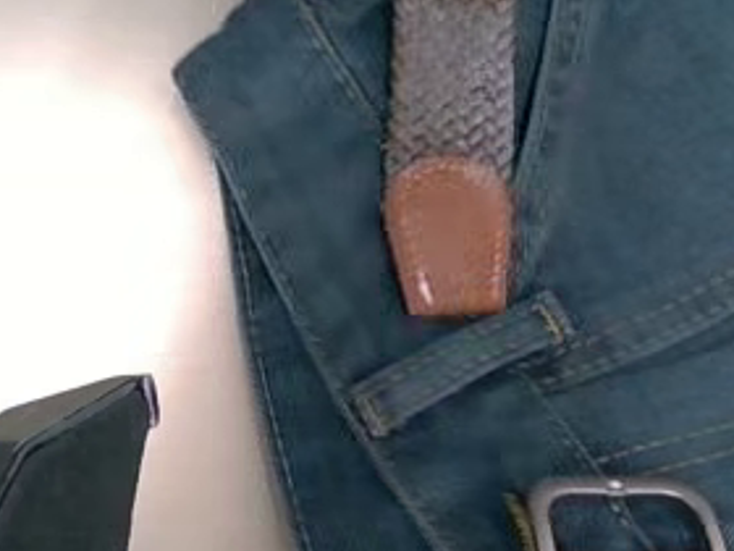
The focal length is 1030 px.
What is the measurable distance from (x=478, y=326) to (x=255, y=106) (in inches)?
3.48

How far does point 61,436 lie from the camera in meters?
0.082

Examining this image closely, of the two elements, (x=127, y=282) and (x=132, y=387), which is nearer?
(x=132, y=387)

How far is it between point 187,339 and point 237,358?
0.015 meters

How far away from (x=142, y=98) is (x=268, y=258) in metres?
0.081

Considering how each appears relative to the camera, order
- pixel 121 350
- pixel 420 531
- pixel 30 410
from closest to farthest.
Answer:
pixel 30 410
pixel 420 531
pixel 121 350

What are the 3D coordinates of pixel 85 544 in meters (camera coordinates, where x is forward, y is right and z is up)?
(0.085, -0.023, -0.022)

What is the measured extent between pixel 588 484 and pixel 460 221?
2.82 inches

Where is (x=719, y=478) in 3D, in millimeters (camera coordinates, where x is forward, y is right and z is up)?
(234, 83, -48)

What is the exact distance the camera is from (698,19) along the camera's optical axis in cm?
29.5

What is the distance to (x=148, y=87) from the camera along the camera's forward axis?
1.063ft

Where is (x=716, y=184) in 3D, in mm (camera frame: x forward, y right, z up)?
(270, 95, 24)

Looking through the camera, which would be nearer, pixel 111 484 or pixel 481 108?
pixel 111 484

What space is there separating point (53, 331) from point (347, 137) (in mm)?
97

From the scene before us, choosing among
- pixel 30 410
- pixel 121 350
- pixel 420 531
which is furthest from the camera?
pixel 121 350

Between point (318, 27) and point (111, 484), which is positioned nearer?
point (111, 484)

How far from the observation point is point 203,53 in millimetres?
295

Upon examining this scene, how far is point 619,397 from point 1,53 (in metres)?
0.222

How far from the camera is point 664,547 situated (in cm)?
22.2

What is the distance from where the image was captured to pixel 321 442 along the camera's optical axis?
0.256 m

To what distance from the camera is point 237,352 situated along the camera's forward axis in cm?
28.3

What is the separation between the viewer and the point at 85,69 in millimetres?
330

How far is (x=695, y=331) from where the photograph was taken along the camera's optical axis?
253 millimetres
